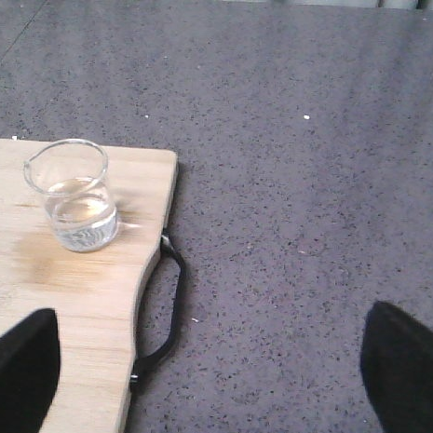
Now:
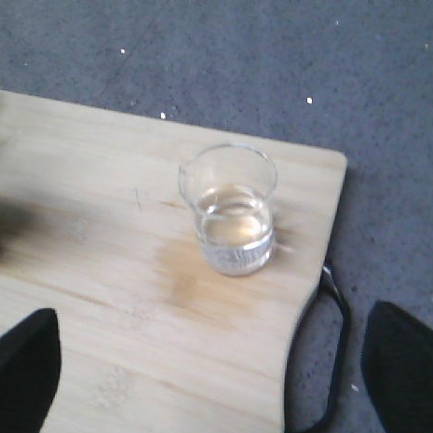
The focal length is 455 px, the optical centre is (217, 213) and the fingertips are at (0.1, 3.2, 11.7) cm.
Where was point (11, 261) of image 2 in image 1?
out of view
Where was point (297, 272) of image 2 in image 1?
[140, 240]
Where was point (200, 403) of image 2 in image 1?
[63, 350]
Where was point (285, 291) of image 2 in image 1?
[131, 256]
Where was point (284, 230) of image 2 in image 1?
[128, 212]
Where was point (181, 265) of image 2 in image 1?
[38, 252]
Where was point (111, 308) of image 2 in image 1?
out of view
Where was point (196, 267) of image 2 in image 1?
[52, 251]
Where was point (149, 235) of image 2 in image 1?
[6, 232]
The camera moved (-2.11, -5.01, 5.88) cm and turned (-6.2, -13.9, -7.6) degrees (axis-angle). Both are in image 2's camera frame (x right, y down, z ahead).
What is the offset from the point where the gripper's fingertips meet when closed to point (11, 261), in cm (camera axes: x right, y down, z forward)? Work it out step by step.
In image 1: out of view, so can't triangulate
Estimated depth ≈ 27.9 cm
Right of the camera = (x - centre x) · depth / focal length = (11 - 217) · 27.9 / 455 = -12.6 cm
Down from the camera = (y - centre y) · depth / focal length = (261 - 213) · 27.9 / 455 = 2.9 cm
From the fingertips = (right, down, depth) - fingertips = (-12.6, 2.9, 27.9) - (0.1, 3.2, 11.7) = (-12.7, -0.3, 16.2) cm
Between the fingers? no
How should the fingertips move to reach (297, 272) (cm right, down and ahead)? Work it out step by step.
In image 1: (140, 240)
Lens distortion: small
Without the rotation = (140, 240) rotated by (6.2, 13.9, 7.6) degrees = (251, 188)
Parallax in y = 188 - 272 = -84 px
Pixels from centre = 188 - 213 = -25 px
Depth = (focal length · move down - pixels from centre · move ahead) / parallax = (455 · (-5.01) - (-25) · 5.88) / (-84) = (-2279.55 - (-147)) / (-84) = -2132.55 / (-84) = 25.4 cm
Right of the camera = (x - centre x) · depth / focal length = (297 - 217) · 25.4 / 455 = 4.5 cm
Down from the camera = (y - centre y) · depth / focal length = (272 - 213) · 25.4 / 455 = 3.3 cm
From the fingertips = (right, down, depth) - fingertips = (4.5, 3.3, 25.4) - (0.1, 3.2, 11.7) = (4.4, 0.1, 13.7) cm
Between the fingers? no
